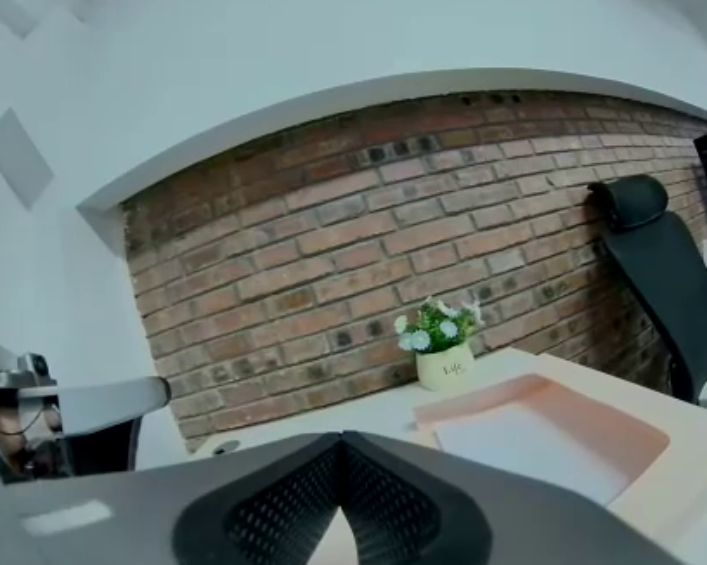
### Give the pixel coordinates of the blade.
No blade visible.

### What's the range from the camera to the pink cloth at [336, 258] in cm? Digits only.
Pink cloth not visible.

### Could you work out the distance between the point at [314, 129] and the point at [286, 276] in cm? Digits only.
39

